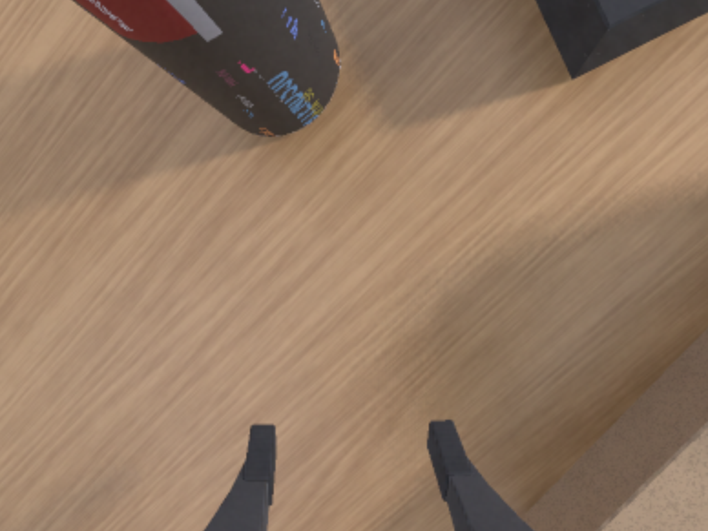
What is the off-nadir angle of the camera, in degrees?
9
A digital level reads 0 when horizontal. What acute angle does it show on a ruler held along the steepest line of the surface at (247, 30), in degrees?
90
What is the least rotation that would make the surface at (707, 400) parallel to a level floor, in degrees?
90
